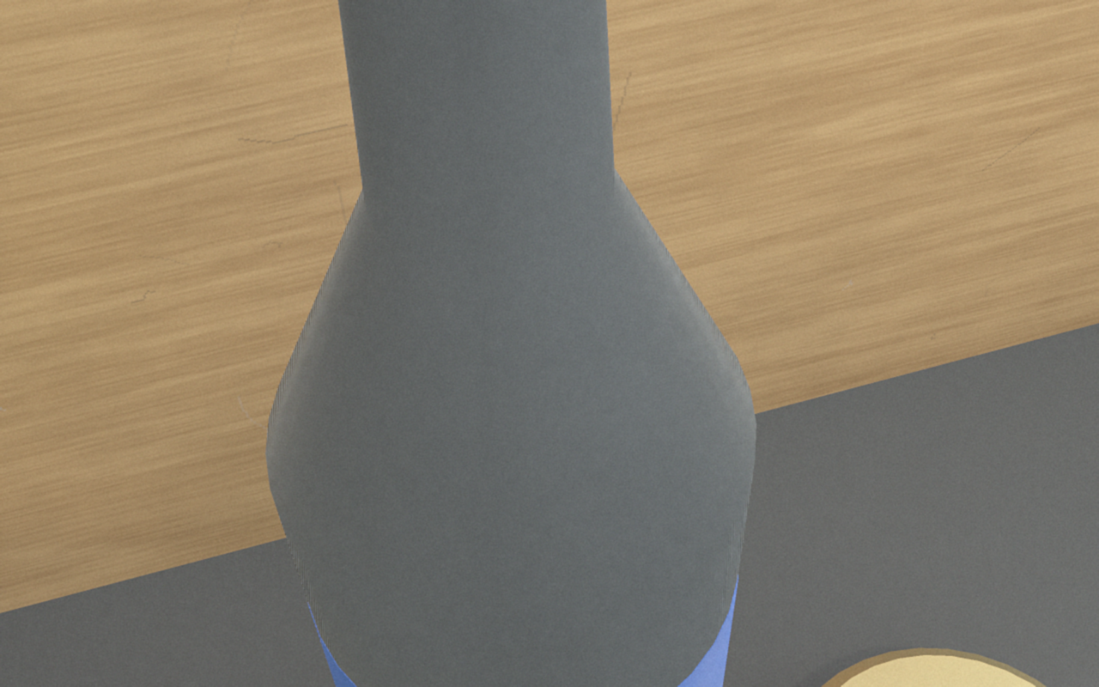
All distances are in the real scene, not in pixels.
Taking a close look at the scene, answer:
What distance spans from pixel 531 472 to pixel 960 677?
0.210 m

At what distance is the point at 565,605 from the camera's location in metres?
0.195

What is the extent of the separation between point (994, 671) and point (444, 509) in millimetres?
216

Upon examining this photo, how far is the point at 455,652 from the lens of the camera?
0.200 metres

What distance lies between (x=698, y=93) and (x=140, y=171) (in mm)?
129

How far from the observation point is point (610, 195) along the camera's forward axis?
0.176m

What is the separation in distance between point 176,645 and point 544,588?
9.53 inches

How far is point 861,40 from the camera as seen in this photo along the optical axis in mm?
338

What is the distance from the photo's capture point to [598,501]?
18.9cm

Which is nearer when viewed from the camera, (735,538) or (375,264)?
(375,264)

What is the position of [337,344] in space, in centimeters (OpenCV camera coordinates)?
(-2.8, 0.0, 18.8)

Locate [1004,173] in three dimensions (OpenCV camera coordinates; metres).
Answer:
(0.126, -0.047, 0.393)

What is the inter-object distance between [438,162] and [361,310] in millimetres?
32

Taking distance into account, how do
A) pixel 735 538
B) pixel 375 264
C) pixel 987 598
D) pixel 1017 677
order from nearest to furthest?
1. pixel 375 264
2. pixel 735 538
3. pixel 1017 677
4. pixel 987 598

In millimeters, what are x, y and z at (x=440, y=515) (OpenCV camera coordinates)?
(-14, 23, 188)

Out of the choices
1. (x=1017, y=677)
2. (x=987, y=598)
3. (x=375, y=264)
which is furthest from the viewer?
(x=987, y=598)

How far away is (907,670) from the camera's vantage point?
0.355m

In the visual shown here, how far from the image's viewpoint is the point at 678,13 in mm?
315

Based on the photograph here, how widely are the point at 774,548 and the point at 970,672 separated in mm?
78

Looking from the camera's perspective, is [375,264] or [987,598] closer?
[375,264]

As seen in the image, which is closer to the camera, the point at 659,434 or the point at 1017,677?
the point at 659,434

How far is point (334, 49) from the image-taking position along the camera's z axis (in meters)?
0.296

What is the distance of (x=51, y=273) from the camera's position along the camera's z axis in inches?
12.58
